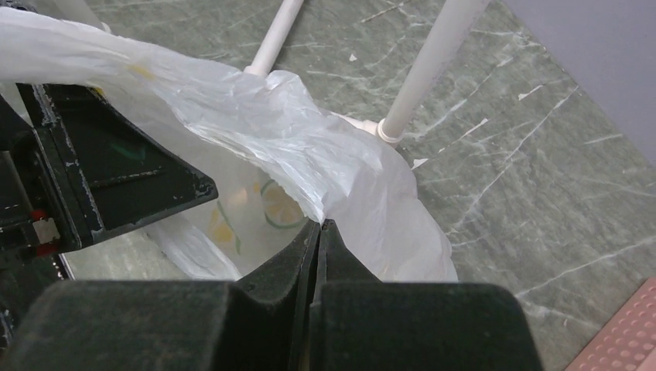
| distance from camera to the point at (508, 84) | 490mm |
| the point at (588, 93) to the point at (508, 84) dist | 124mm |
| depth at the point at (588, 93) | 496mm |
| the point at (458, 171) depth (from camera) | 445mm |
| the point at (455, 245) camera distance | 417mm |
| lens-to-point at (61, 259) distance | 375mm |
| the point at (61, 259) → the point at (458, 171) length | 489mm |
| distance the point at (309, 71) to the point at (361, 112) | 94mm |
